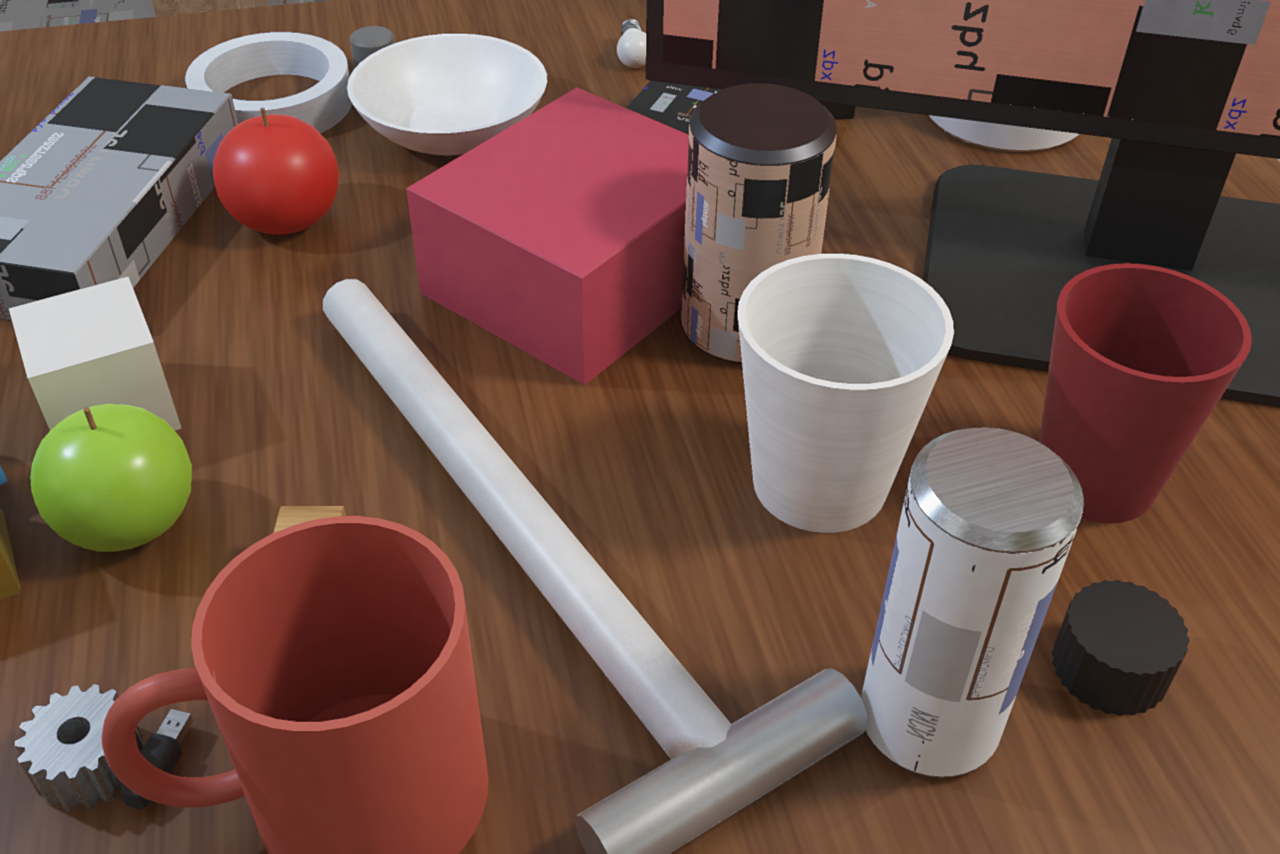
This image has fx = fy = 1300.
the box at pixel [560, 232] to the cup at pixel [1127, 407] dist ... 26.3 cm
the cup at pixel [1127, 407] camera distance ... 51.3 cm
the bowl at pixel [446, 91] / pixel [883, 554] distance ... 43.8 cm
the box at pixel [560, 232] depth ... 61.0 cm
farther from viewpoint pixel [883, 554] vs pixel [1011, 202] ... pixel [1011, 202]
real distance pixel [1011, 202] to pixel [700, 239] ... 22.5 cm
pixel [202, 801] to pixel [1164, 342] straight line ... 42.7 cm
